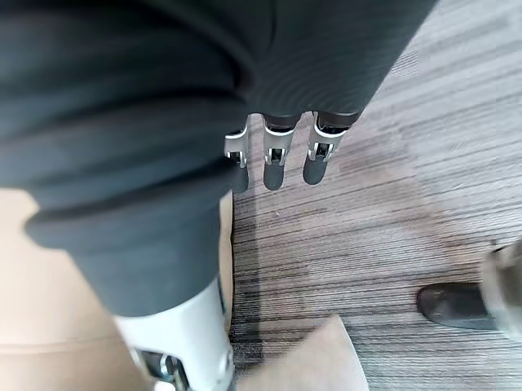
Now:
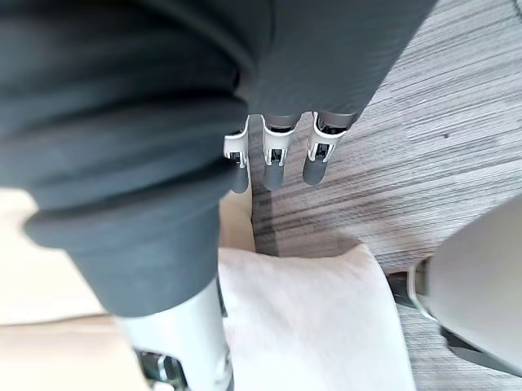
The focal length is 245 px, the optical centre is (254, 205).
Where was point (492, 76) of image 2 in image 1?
out of view
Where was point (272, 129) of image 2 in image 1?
on the gripper
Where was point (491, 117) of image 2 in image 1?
out of view
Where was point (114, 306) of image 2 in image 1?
on the gripper
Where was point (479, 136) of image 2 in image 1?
out of view
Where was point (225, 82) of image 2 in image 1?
on the gripper
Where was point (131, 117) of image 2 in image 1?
on the gripper
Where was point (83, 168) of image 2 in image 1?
on the gripper
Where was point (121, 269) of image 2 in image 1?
on the gripper
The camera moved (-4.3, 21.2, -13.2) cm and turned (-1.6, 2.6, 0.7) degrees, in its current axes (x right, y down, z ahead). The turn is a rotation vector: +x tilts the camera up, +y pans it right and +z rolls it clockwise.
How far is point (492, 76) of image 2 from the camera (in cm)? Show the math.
In image 1: out of view, so can't triangulate
Depth ≈ 49.6 cm
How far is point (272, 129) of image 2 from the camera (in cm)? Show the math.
In image 1: it moves with the camera, so can't triangulate
Depth ≈ 14.5 cm
